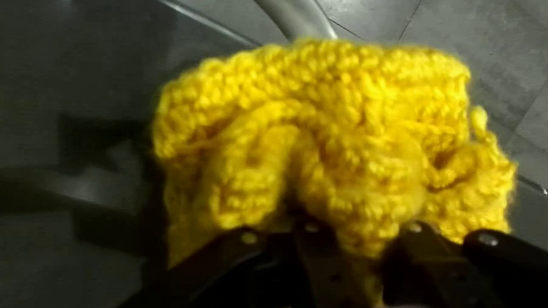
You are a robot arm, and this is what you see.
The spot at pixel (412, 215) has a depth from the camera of 12.9 centimetres.
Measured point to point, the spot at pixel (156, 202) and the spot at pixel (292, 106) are 6.0 centimetres apart.
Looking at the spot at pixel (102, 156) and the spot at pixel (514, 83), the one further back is the spot at pixel (514, 83).
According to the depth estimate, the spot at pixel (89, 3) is 12.5 centimetres from the camera.
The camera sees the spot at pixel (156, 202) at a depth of 15.5 centimetres.
